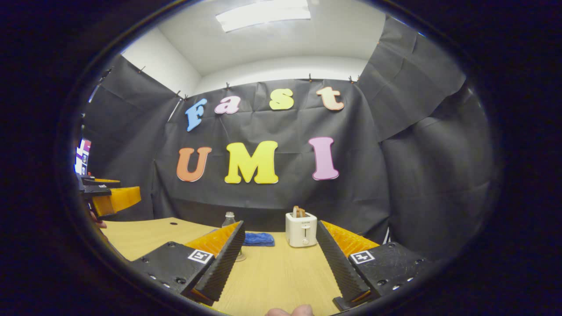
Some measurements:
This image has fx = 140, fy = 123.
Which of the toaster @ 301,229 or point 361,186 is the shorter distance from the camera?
the toaster @ 301,229
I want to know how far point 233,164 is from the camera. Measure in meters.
0.902 m
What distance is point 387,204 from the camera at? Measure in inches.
24.2 in
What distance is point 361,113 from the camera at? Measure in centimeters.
88.8 cm
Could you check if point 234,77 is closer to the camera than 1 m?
no
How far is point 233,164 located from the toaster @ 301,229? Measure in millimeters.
630 mm
